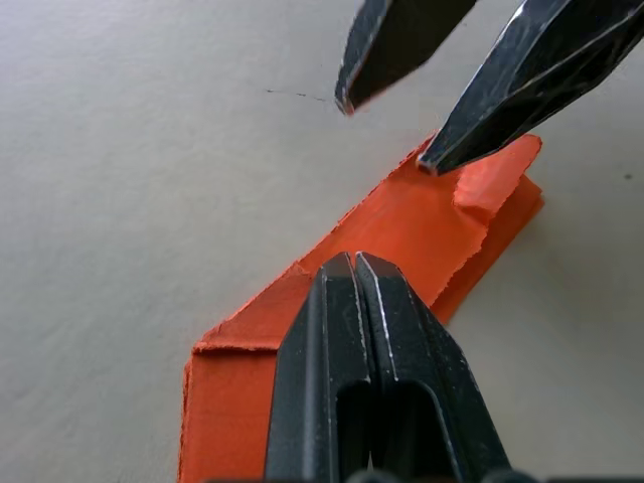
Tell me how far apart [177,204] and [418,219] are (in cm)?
7.1

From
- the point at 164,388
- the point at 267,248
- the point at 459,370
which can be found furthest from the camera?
the point at 267,248

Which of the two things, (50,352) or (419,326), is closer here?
(419,326)

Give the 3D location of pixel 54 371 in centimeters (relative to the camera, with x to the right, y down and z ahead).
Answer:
(-6.1, 3.0, 9.0)

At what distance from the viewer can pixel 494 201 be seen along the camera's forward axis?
4.77 inches

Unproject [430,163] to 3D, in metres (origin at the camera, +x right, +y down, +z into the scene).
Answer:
(0.023, -0.017, 0.086)

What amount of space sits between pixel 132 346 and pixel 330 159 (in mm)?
78

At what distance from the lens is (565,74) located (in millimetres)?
77

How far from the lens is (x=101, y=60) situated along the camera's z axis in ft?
0.46

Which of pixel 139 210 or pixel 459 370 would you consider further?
pixel 139 210

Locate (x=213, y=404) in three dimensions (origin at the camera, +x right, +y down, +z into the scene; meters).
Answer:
(-0.024, 0.037, 0.088)

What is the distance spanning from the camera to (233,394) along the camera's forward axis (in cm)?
8.9

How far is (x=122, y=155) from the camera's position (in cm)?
12.1

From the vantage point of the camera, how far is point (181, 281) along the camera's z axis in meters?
0.10

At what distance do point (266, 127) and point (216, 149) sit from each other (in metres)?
0.02

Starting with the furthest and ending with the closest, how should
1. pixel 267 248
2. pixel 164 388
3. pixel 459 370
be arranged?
pixel 267 248, pixel 164 388, pixel 459 370

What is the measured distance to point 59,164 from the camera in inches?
4.64

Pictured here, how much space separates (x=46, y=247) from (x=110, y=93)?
59mm

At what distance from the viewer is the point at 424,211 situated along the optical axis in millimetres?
122

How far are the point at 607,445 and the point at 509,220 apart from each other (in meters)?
0.06

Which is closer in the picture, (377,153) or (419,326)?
(419,326)

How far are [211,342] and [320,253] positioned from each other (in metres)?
0.04

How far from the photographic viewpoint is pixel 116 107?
130 millimetres
